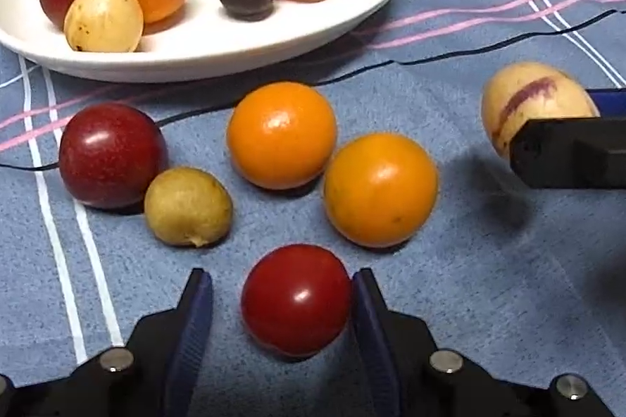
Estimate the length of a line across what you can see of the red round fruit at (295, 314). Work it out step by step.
Physical size ≈ 3.1 cm
Edge pixels: (295, 244), (295, 358)
Size in pixels = 358 − 244 = 114 px
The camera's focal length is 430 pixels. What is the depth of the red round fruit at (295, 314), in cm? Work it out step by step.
Depth = focal length × physical size / size in pixels = 430 × 3.1 / 114 = 11.7 cm
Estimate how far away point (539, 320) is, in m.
0.123
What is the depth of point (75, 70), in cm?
16.6
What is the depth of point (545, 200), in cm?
15.4
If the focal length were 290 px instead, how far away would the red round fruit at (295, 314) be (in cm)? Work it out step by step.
Depth = focal length × physical size / size in pixels = 290 × 3.1 / 114 = 7.9 cm
